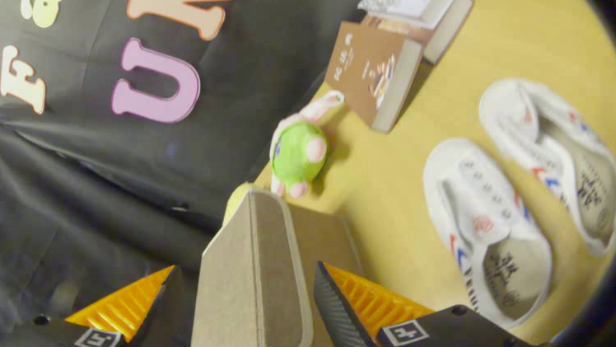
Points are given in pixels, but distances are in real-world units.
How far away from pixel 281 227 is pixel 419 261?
0.179m

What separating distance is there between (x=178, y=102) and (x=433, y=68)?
77.1 centimetres

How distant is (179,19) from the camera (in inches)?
23.81

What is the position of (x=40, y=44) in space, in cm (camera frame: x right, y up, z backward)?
(-91.7, 54.7, -48.5)

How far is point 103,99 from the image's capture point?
71.8 cm

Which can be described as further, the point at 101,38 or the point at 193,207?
the point at 193,207

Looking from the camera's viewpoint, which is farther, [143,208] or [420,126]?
[143,208]

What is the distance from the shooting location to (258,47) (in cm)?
72.0

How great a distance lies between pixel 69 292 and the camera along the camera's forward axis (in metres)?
0.504

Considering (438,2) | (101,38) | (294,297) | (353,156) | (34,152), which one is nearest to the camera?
(294,297)

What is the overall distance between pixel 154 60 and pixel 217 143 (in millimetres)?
405

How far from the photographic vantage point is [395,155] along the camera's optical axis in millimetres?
401

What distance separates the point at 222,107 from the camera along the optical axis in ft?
2.750

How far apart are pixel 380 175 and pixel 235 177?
0.747 meters

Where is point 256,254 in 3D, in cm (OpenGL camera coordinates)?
(-4.9, -9.4, -25.8)

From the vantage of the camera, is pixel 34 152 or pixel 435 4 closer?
pixel 435 4

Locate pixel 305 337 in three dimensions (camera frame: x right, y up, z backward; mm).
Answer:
(8, -165, -198)

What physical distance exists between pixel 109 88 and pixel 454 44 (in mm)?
983

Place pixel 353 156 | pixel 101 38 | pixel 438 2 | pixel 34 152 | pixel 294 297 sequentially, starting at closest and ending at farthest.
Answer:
pixel 294 297 < pixel 438 2 < pixel 353 156 < pixel 101 38 < pixel 34 152

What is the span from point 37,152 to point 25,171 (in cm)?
12.4

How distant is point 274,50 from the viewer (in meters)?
0.736

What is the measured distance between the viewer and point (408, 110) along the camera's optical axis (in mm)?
400

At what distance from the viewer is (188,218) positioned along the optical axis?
975 mm
